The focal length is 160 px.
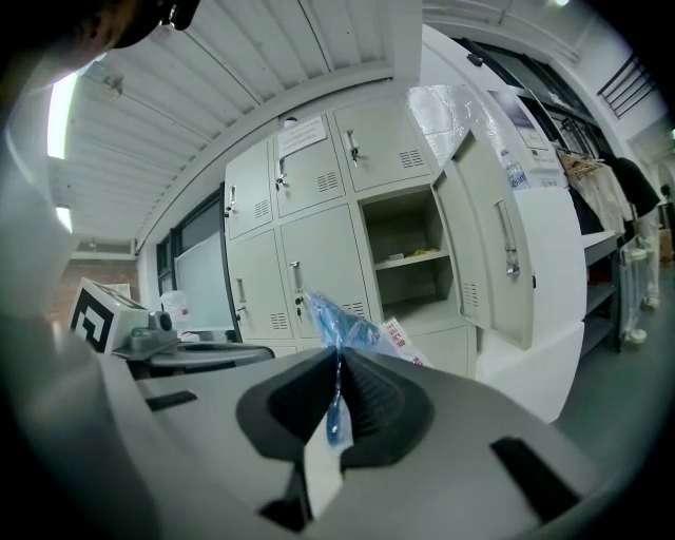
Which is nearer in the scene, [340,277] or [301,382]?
[301,382]

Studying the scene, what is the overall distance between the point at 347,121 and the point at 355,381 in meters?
0.76

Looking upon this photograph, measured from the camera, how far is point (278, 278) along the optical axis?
0.57 meters

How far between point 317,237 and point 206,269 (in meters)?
2.26

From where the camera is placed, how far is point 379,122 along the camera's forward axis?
45.7 cm

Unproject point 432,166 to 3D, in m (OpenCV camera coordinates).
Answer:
(0.299, -0.334, 0.418)

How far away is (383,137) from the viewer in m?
0.46

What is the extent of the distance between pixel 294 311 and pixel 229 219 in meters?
0.54

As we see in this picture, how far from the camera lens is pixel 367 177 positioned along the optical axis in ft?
1.56

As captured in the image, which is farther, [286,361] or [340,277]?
[340,277]

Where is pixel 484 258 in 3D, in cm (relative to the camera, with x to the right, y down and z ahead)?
(31.3, -2.4, 27.6)

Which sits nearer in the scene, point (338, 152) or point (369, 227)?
point (338, 152)

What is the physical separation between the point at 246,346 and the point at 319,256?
0.40 metres

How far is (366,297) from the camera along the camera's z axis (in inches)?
18.94

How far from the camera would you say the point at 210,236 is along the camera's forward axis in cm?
184.0

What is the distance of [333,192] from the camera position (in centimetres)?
50.5

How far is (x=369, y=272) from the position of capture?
1.564ft
